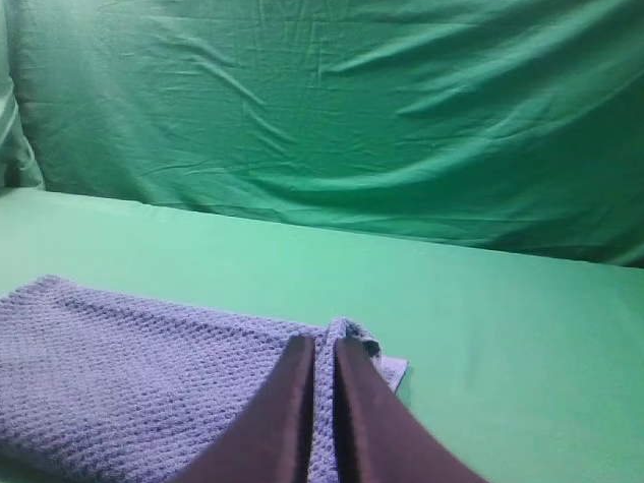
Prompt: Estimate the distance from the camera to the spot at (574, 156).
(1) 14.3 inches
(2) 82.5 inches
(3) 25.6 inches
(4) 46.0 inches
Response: (3) 25.6 inches

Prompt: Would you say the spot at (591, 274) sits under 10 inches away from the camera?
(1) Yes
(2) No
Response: (2) No

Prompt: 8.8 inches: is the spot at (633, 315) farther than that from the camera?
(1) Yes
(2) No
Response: (1) Yes

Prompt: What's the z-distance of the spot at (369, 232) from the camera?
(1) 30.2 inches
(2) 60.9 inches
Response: (1) 30.2 inches

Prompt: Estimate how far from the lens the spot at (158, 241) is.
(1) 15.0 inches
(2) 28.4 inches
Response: (2) 28.4 inches

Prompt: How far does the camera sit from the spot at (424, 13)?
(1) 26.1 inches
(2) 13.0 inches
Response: (1) 26.1 inches

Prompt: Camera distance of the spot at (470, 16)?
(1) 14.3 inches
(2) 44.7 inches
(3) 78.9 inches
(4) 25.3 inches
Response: (4) 25.3 inches

